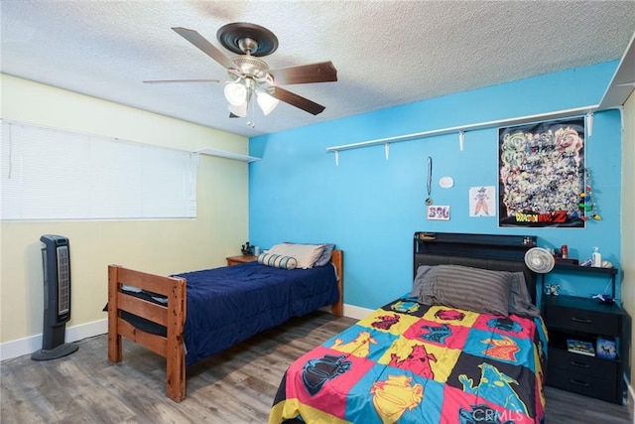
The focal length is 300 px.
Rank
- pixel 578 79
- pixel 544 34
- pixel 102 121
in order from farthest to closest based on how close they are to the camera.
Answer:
pixel 102 121 > pixel 578 79 > pixel 544 34

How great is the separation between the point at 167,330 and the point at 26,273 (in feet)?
5.69

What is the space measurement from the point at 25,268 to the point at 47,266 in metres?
0.30

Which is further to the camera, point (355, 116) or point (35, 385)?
point (355, 116)

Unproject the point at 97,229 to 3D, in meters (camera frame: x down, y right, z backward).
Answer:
(0.19, -2.34, -3.23)

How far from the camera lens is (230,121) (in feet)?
13.2

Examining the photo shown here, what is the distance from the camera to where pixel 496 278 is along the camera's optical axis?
95.6 inches

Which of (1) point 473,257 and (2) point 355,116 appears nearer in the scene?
(1) point 473,257

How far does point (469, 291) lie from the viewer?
2426mm

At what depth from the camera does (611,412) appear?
1.95 metres

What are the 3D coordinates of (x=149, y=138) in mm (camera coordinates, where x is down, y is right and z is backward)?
(-885, -2028, -3648)

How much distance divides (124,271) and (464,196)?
3.19 metres

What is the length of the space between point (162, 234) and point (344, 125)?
2.67 metres

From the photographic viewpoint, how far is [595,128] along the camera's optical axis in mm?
2408

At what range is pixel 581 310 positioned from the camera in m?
2.15

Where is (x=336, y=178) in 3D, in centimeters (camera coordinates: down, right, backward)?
(-43, 25, -389)

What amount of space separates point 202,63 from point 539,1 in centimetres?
228

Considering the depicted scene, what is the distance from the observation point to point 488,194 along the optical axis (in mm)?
2861

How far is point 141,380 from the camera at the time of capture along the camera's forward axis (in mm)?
2346

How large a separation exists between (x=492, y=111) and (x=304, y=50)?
6.18 feet

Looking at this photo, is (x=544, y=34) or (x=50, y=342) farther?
(x=50, y=342)

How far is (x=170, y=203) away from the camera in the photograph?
387 cm

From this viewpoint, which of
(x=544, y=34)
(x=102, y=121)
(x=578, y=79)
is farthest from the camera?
(x=102, y=121)
